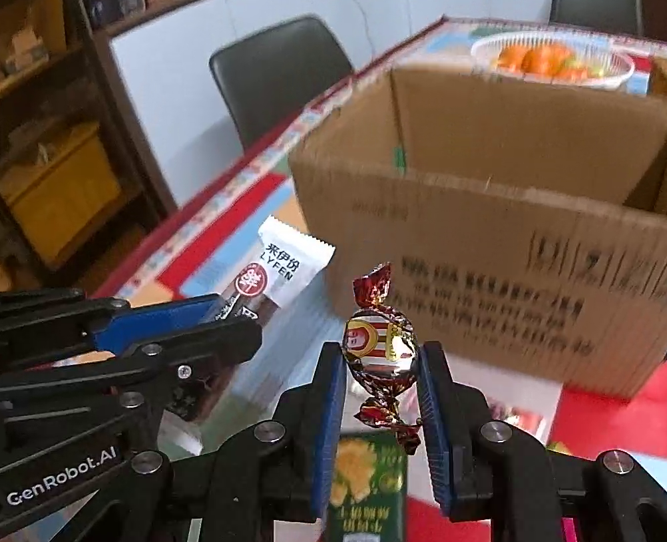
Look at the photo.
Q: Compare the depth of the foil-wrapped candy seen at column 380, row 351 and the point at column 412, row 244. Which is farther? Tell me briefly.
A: The point at column 412, row 244 is the more distant one.
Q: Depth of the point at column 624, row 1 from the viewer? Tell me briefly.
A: Roughly 100.8 centimetres.
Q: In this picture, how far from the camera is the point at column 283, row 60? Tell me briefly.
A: I'd estimate 86.3 centimetres.
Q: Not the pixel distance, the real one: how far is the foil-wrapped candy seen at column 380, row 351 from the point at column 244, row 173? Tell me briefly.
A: Approximately 46.1 centimetres.
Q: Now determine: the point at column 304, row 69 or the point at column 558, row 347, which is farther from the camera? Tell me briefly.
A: Probably the point at column 304, row 69.
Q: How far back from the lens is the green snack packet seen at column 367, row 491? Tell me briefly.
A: 21.4 centimetres.
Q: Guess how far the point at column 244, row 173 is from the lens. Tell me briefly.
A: Roughly 52.5 centimetres.
